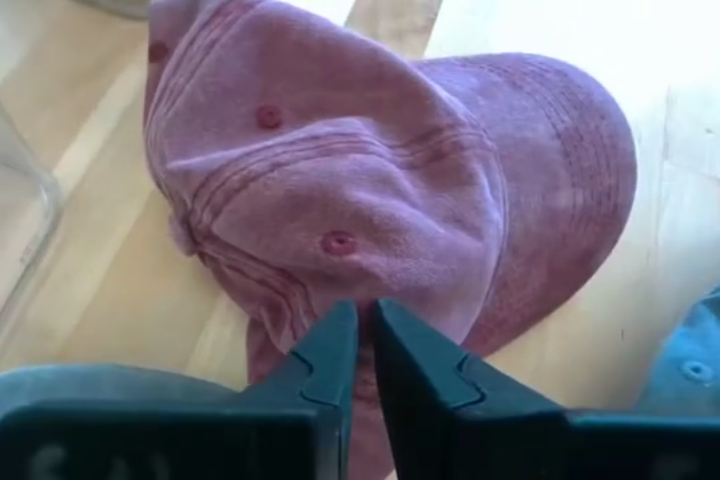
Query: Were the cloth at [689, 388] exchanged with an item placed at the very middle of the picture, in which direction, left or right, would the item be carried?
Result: Right
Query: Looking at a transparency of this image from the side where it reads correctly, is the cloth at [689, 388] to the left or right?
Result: Right
